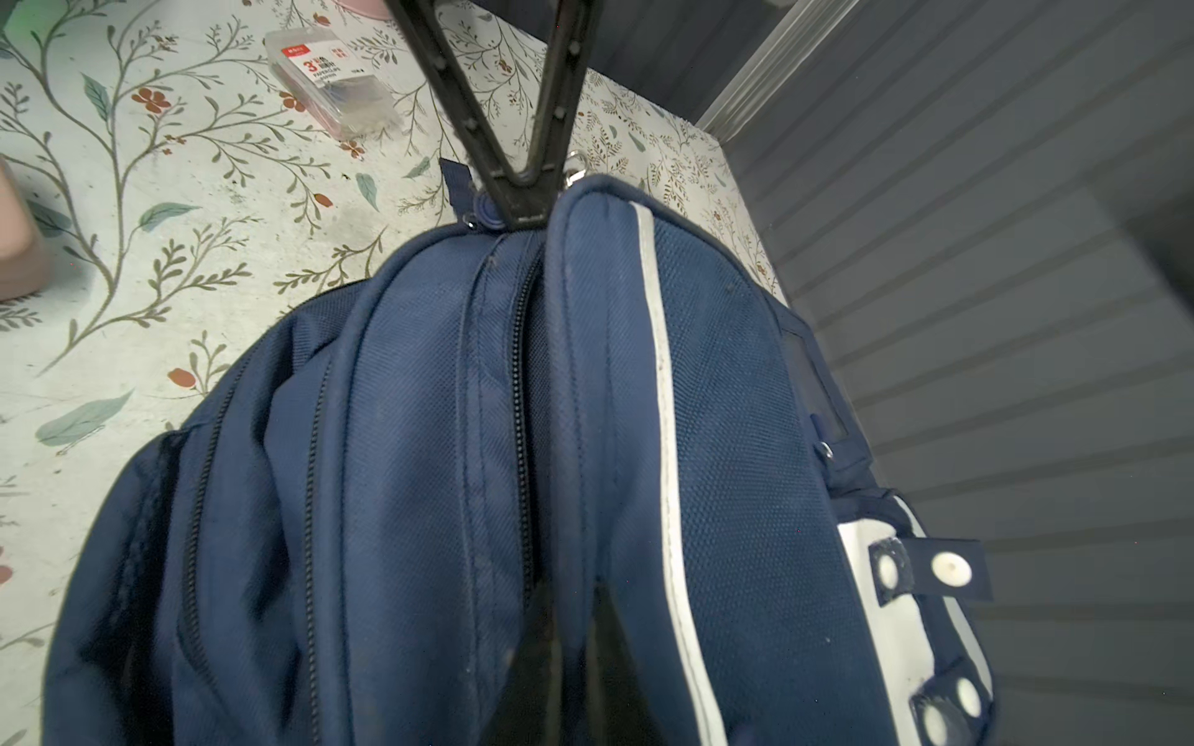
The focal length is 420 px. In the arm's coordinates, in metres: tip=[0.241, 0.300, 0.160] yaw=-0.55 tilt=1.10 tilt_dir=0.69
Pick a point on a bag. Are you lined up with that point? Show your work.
Bag: at (487, 519)
Spot straight below the gripper: (402, 617)
Offset right in the image ~ -0.016 m (measured parallel to the ground, though from here the point appears right of the landing spot)
Offset up in the image ~ 0.017 m
Image right, in the arm's axes = (cos(yaw), sin(yaw)) = (cos(-0.55), sin(-0.55)) = (0.853, -0.523)
Image up, in the arm's axes = (-sin(yaw), cos(yaw)) = (0.523, 0.853)
Move = offset right * image right + offset up * image up = -0.016 * (0.853, -0.523) + 0.017 * (0.523, 0.853) = (-0.005, 0.023) m
New position = tip + move = (0.241, 0.300) + (-0.005, 0.023) = (0.236, 0.323) m
Distance to move = sqrt((-0.005)**2 + 0.023**2) = 0.024 m
Lined up (within 0.02 m)? 0.024 >= 0.02, so no
